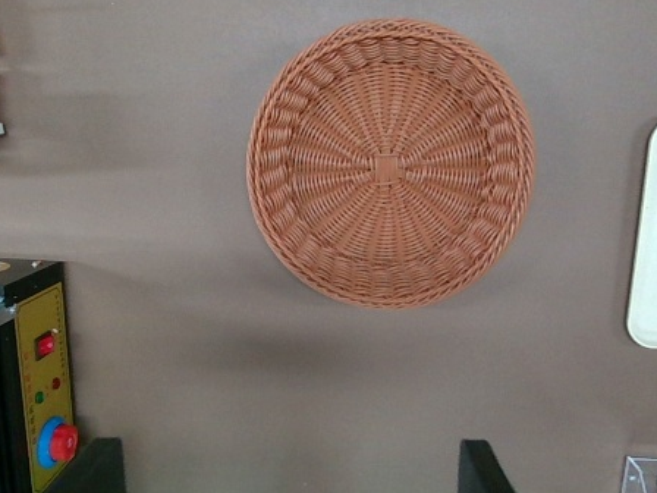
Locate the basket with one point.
(392, 184)
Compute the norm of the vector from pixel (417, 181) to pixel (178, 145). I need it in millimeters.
271 mm
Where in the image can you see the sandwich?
There isn't a sandwich in this view.
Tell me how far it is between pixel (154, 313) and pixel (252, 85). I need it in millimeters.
294 mm
